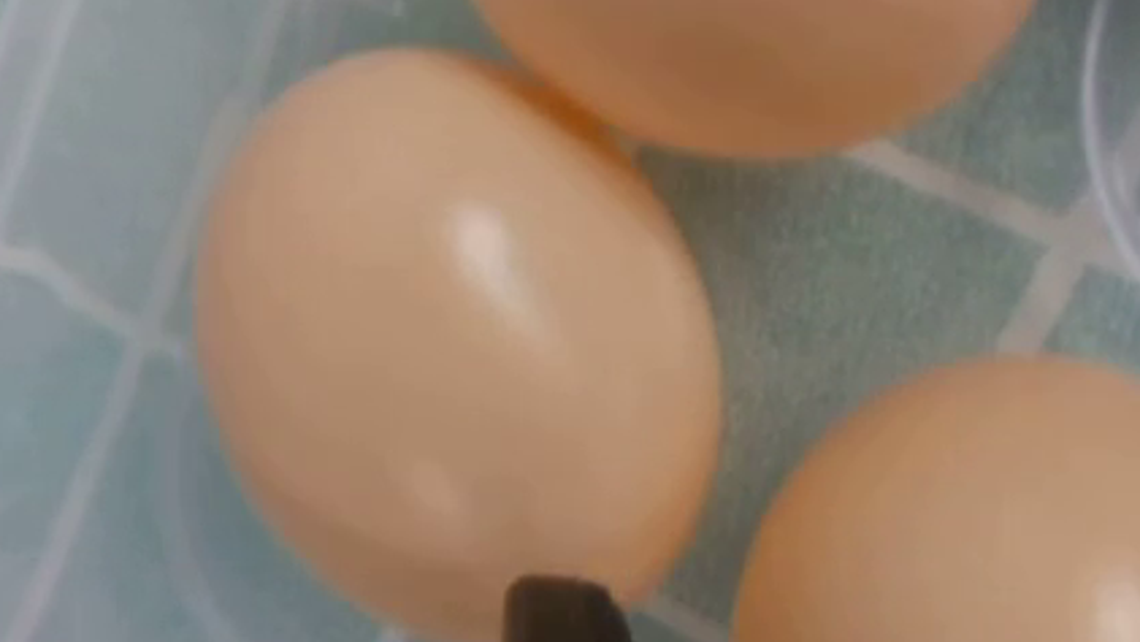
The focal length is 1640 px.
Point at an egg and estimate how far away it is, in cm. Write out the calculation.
Pixel: (458, 356)
Endpoints: (219, 420), (692, 263)
Size in pixels = √((692 - 219)² + (420 - 263)²) = 498 px
Physical size ≈ 4.2 cm
Distance = focal length · physical size / size in pixels = 1640 · 4.2 / 498 = 13.8 cm
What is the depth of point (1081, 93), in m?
0.144
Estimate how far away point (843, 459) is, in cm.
12.7
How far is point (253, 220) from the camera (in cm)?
13.7
